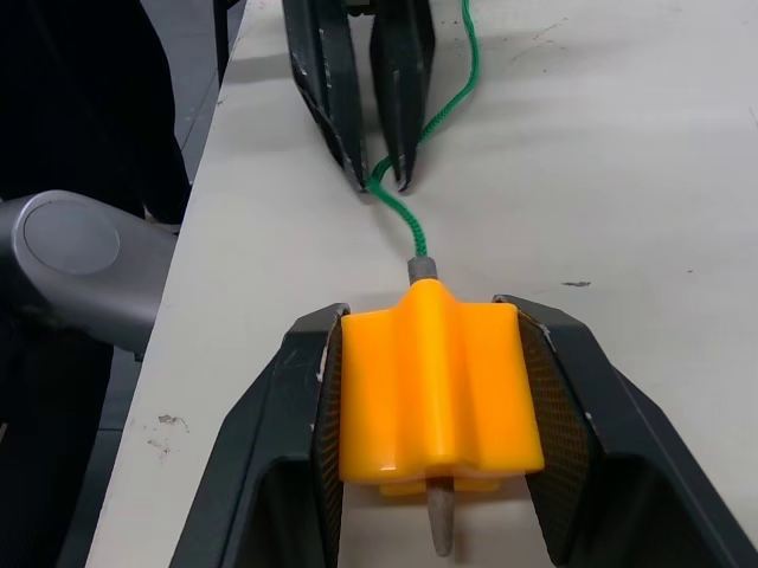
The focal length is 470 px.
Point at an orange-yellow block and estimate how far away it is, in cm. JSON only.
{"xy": [438, 397], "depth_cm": 7.2}
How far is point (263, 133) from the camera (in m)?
0.15
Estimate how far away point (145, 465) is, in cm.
9.1
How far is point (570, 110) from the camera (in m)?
0.14
